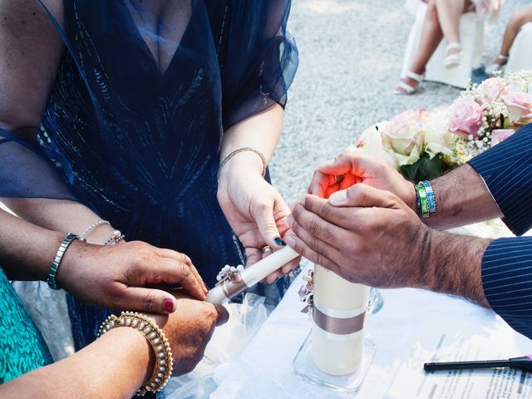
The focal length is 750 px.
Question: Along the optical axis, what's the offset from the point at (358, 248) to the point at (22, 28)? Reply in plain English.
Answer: The point at (22, 28) is 126 mm farther back.

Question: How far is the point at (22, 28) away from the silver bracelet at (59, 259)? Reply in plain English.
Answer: It comes to 288 mm.

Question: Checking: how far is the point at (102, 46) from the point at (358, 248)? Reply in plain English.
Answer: About 427 mm, straight-line.

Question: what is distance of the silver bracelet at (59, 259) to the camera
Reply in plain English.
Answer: Roughly 919 mm.

